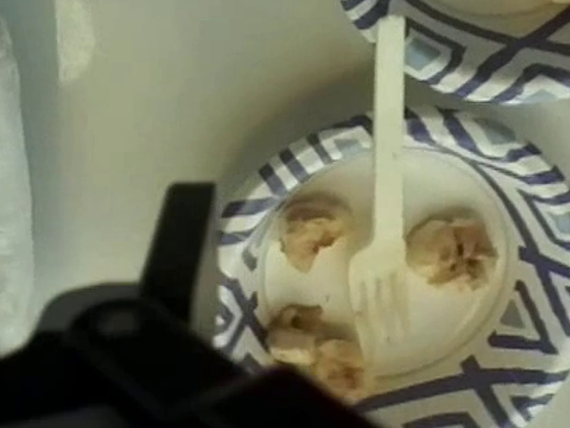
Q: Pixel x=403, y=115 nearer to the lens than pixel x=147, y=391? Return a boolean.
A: False
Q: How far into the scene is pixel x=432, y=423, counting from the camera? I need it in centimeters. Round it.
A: I'd say 41 centimetres.
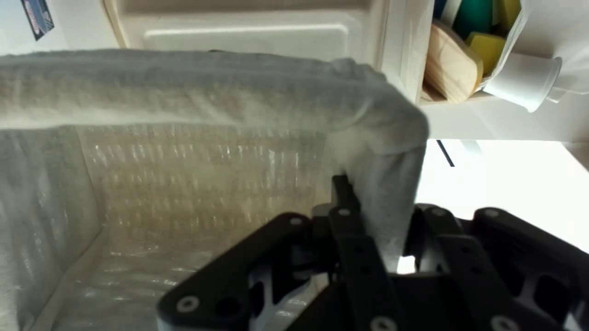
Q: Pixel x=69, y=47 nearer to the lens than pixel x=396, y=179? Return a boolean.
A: False
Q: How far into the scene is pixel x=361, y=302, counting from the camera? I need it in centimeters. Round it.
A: I'd say 8 centimetres.
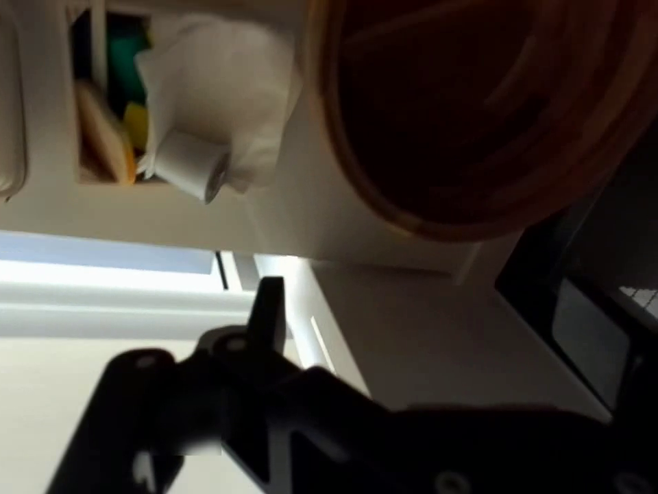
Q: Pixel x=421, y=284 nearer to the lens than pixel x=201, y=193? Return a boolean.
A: False
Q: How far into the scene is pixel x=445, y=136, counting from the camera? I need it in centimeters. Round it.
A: I'd say 49 centimetres.
